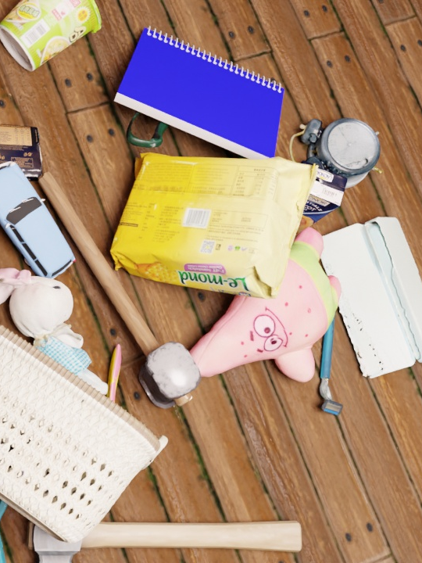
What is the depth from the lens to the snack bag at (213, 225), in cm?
83.7
